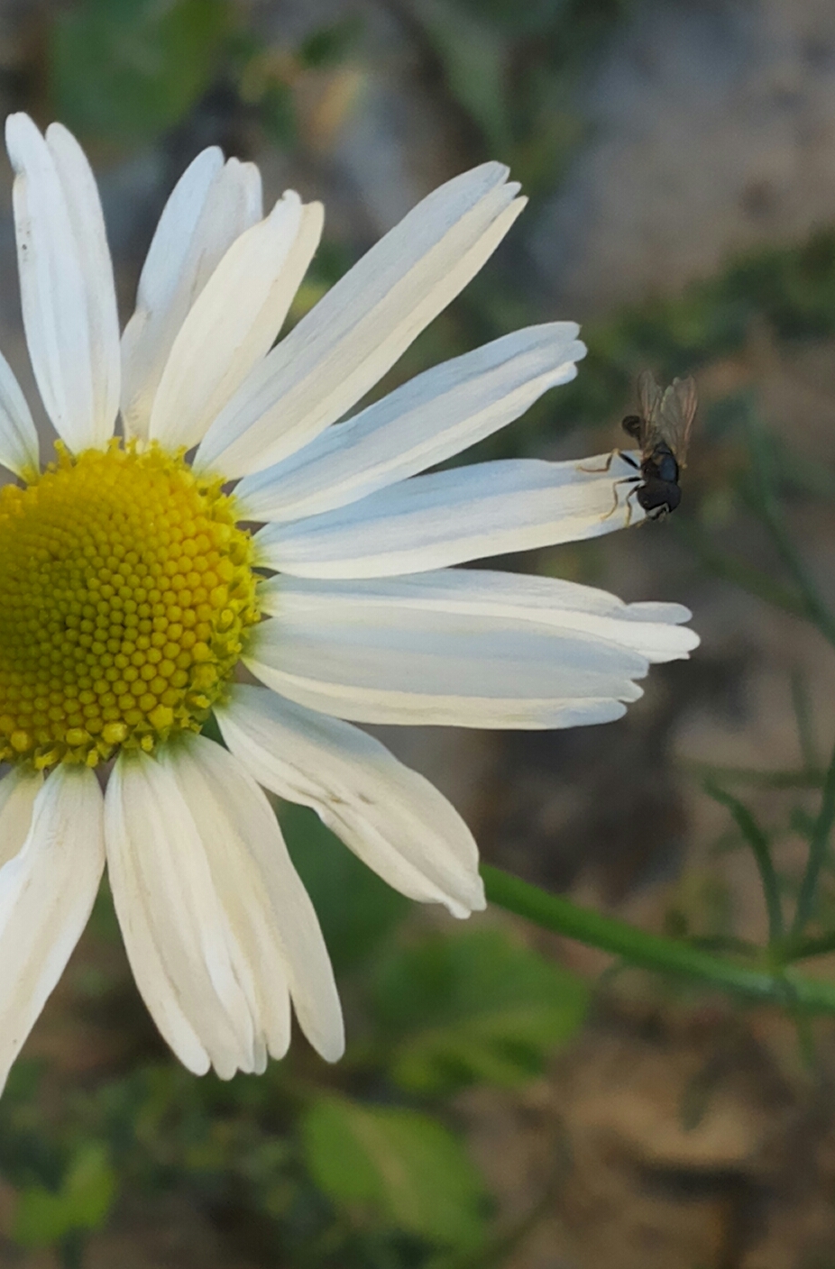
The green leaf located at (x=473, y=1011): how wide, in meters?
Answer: About 0.010 metres.
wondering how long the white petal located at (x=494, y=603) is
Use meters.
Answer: About 0.016 metres.
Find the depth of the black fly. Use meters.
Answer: About 0.062 metres.
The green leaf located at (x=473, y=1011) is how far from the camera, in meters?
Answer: About 0.099 metres.
